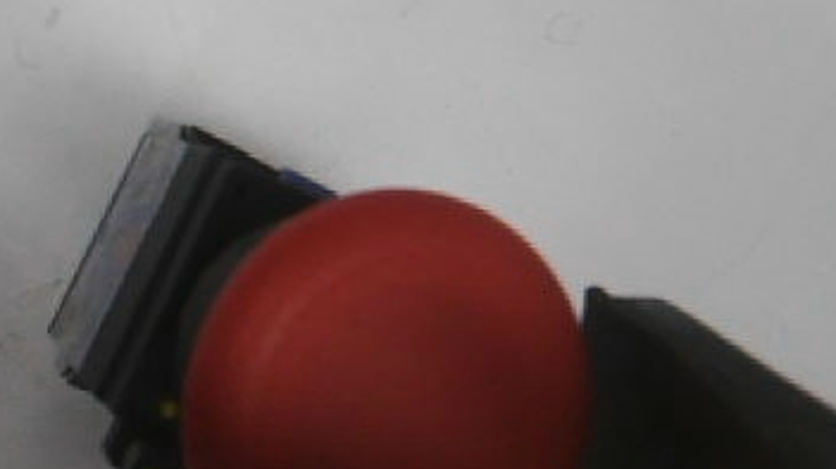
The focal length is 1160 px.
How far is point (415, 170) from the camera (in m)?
0.188
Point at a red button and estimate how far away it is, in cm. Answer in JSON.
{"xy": [389, 377], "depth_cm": 10.3}
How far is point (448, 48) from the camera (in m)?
0.190
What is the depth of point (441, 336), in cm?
10.5
